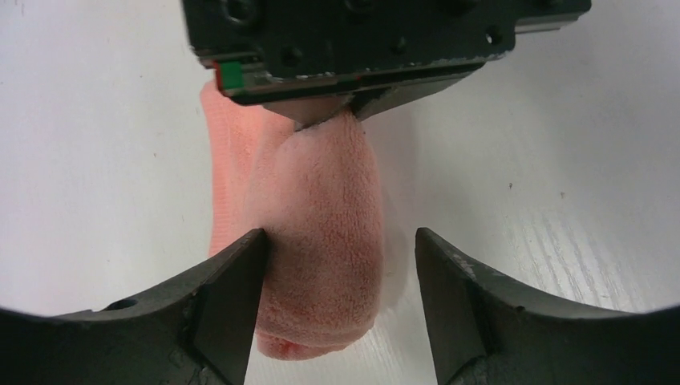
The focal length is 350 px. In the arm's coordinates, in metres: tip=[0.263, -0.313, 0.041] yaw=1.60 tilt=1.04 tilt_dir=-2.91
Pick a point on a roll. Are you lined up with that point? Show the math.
Roll: at (321, 240)
Where the gripper would land if lowered straight down: (340, 236)
Gap right in the picture ≈ -0.002 m
Gap up in the picture ≈ -0.002 m
Picture right, in the arm's axes = (cos(yaw), sin(yaw)) = (cos(1.60), sin(1.60)) = (-0.029, 1.000)
Picture up, in the arm's axes = (-sin(yaw), cos(yaw)) = (-1.000, -0.029)
Move = gap right · picture right + gap up · picture up = -0.002 · (-0.029, 1.000) + (-0.002) · (-1.000, -0.029) = (0.002, -0.002) m
New position = tip + move = (0.263, -0.313) + (0.002, -0.002) = (0.265, -0.315) m
Distance to move = √(0.002² + (-0.002)²) = 0.003 m
Lined up (within 0.02 m)? 0.003 < 0.02, so yes
